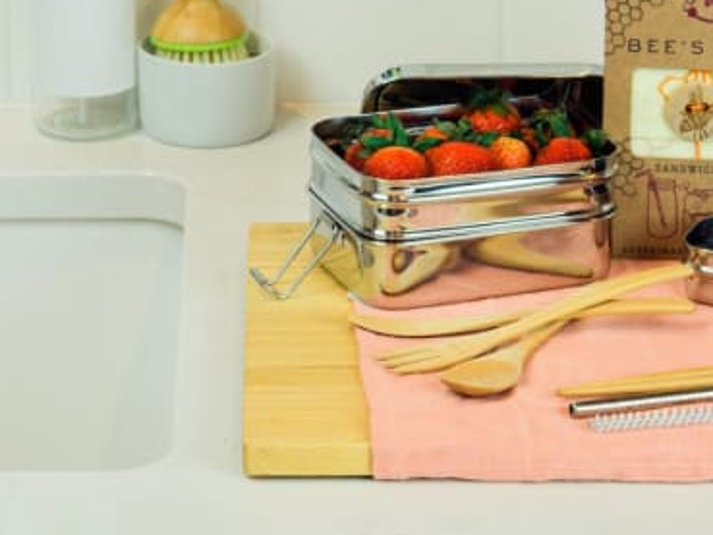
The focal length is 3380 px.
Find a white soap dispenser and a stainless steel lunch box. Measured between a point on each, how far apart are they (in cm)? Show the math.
White soap dispenser: at (82, 6), depth ≈ 193.5 cm
Stainless steel lunch box: at (456, 209), depth ≈ 170.6 cm
Difference in the image plane ≈ 23.8 cm
Depth difference = 193.5 - 170.6 = 22.9 cm
Distance = sqrt(difference in the image plane^2 + depth difference^2) = sqrt(23.8^2 + 22.9^2) = 33.0 cm
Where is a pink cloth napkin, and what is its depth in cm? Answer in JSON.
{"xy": [671, 454], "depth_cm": 157.5}
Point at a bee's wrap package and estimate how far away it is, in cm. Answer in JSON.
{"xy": [708, 78], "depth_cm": 174.9}
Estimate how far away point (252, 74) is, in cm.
195.5
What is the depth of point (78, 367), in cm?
196.3
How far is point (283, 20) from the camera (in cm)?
202.8
